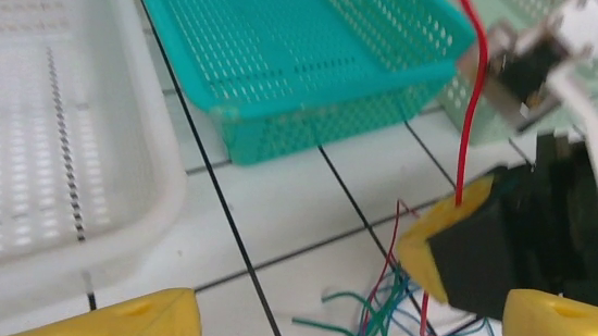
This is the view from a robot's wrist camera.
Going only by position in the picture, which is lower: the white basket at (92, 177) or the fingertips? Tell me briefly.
In the picture, the fingertips appear lower than the white basket at (92, 177).
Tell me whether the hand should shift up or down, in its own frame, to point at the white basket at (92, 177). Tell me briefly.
It's down in the gripper's frame.
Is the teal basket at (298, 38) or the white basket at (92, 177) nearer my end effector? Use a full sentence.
Of the teal basket at (298, 38) and the white basket at (92, 177), the one with less distance to the fingertips is the white basket.
